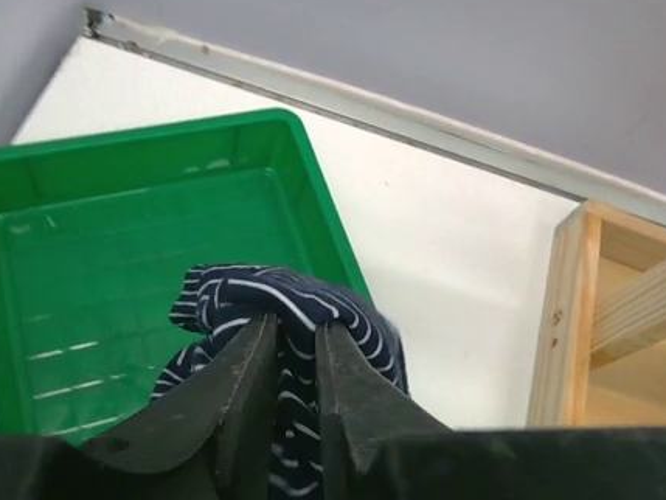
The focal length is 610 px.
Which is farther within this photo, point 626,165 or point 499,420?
point 626,165

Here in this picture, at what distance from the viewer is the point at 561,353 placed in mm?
444

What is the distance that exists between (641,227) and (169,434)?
1.678 ft

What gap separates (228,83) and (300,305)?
0.459m

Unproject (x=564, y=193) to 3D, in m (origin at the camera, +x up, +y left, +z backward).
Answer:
(0.054, -0.219, -0.581)

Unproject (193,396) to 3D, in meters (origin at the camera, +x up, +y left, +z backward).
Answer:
(-0.023, 0.021, -0.092)

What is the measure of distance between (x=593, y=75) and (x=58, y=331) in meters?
0.467

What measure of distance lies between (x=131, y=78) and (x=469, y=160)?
31.6 centimetres

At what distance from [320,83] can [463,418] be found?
331 mm

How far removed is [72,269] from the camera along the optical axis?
433mm

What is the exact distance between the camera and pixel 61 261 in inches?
17.06

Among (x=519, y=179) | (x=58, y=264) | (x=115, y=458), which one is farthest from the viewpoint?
(x=519, y=179)

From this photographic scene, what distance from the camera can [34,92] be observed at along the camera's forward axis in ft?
1.711

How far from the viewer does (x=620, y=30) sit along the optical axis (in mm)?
476

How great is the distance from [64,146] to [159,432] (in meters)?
0.382

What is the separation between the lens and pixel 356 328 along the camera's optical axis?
5.78 inches

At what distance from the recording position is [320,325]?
136 millimetres

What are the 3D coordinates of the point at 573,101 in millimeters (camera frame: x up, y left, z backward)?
(131, -213, -542)

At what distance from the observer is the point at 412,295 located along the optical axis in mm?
487

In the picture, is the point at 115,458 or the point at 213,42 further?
the point at 213,42

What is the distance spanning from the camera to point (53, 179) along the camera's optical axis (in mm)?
429

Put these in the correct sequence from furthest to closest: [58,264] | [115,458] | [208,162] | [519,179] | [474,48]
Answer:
[519,179] > [474,48] > [208,162] > [58,264] > [115,458]
